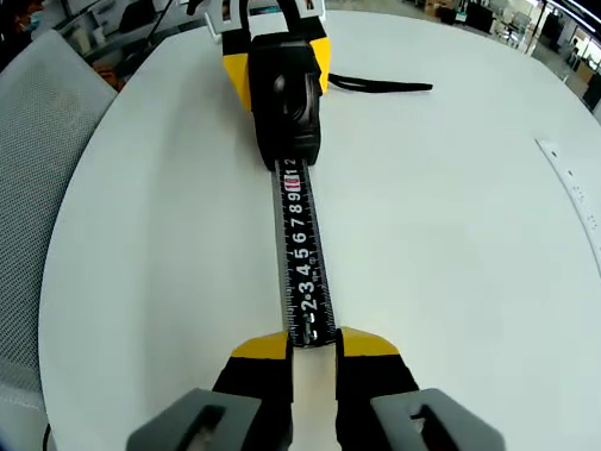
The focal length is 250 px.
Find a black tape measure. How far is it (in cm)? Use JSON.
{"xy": [311, 326], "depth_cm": 11.7}
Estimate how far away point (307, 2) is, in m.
0.15
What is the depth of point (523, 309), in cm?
12.7
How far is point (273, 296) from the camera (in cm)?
13.7
